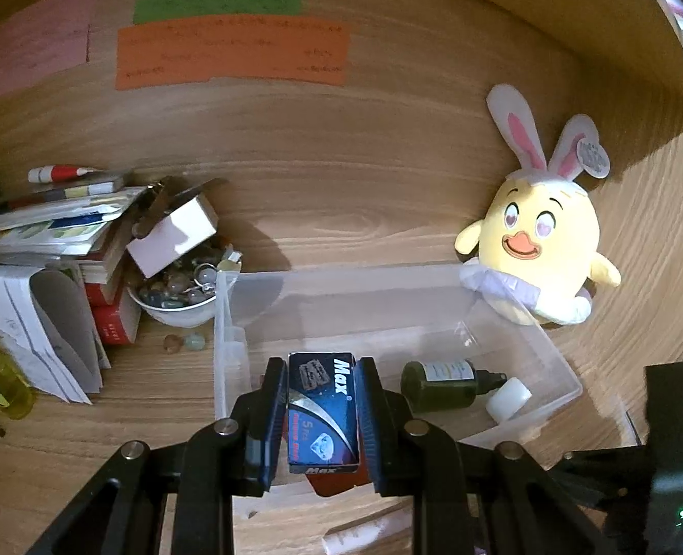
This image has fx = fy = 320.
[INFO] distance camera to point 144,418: 7.5 inches
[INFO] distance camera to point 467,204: 14.9 inches
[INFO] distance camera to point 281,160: 11.2 inches
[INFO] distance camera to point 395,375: 10.5 inches
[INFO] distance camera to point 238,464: 2.6 inches
